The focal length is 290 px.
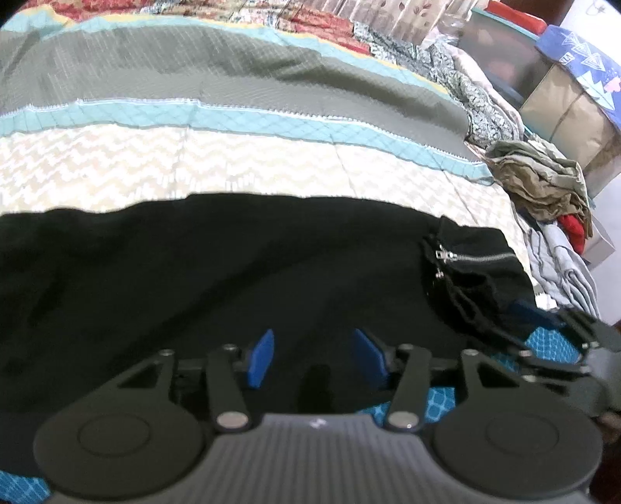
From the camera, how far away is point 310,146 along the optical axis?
42.2 cm

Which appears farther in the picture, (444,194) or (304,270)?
(444,194)

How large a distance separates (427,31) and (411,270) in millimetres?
1478

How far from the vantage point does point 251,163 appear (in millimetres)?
353

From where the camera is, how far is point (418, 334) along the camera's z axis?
0.255 meters

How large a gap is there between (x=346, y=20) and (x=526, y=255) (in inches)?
42.98

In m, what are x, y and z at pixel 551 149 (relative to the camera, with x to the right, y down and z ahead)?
(0.594, -0.300, 0.513)

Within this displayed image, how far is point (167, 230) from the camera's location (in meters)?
0.221

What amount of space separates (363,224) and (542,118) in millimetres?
941

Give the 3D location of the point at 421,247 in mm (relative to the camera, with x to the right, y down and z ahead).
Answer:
(119, -22, 321)

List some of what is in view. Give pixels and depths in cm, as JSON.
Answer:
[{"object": "bed", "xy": [233, 170], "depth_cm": 33.1}, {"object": "black pants", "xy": [217, 279], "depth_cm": 21.8}]

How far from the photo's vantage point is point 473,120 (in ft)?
2.411

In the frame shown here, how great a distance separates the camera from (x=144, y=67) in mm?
401

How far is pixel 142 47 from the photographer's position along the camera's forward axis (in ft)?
1.258

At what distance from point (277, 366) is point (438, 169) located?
50.9 cm

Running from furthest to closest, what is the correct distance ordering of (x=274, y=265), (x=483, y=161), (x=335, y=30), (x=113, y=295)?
(x=335, y=30) > (x=483, y=161) > (x=274, y=265) > (x=113, y=295)

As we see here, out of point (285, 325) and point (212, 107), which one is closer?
point (285, 325)

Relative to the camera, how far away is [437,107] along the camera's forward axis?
0.659 meters
